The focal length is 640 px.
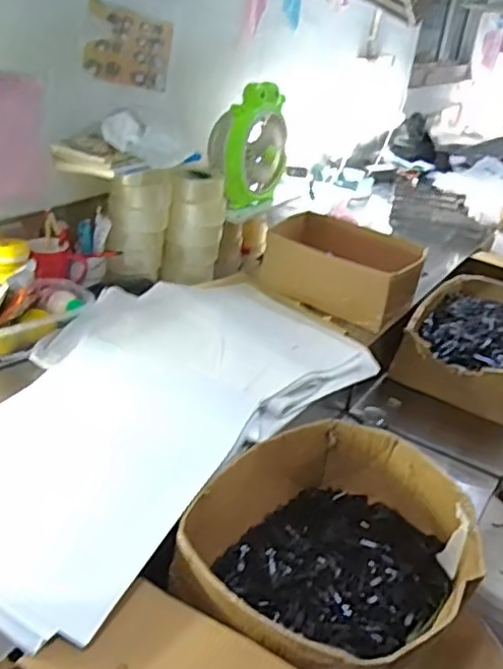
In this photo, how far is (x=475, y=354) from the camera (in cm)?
128.7

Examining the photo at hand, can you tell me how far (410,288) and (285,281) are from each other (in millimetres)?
258

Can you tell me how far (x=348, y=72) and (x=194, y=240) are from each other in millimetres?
1125

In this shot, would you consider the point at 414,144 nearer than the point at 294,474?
No

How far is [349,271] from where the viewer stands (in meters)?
1.25

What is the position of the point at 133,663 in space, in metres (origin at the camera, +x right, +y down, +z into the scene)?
(-0.112, 0.312, 0.603)

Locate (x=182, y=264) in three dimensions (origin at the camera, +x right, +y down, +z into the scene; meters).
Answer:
(-0.148, -0.149, 1.350)

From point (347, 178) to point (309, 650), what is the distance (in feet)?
5.71

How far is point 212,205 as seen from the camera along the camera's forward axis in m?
1.32

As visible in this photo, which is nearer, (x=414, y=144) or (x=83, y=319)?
(x=83, y=319)

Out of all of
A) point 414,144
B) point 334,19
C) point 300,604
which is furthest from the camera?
point 414,144

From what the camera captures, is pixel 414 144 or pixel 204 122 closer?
pixel 204 122

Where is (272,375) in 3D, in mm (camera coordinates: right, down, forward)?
(34, 65, 1030)

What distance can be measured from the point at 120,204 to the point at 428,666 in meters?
0.99

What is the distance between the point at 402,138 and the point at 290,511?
6.157 feet

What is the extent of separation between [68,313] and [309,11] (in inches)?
50.08

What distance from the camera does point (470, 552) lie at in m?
0.80

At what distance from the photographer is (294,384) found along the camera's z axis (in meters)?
1.00

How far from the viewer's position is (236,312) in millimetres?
1161

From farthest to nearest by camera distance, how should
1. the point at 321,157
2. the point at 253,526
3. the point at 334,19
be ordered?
the point at 321,157, the point at 334,19, the point at 253,526

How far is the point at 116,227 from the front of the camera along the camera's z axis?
1.25 m

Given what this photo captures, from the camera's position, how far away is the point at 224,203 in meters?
1.34

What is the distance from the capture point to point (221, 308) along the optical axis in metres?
1.17
